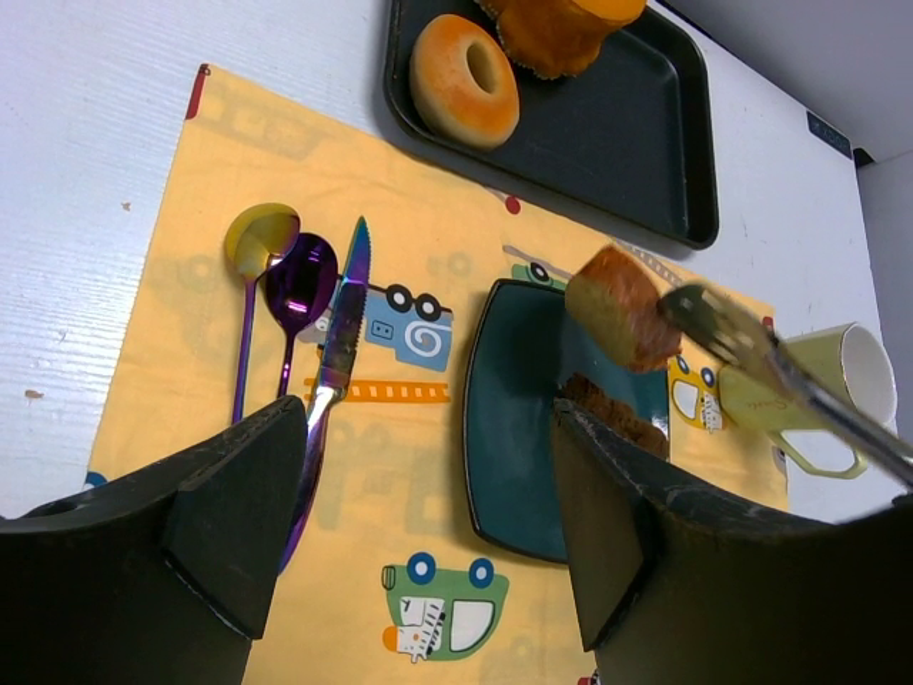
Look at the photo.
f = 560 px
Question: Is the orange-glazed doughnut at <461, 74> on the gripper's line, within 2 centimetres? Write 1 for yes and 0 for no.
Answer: 0

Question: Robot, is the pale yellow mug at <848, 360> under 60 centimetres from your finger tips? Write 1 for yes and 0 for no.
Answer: 1

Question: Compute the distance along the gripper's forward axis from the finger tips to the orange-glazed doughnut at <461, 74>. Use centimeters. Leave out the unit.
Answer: 29.6

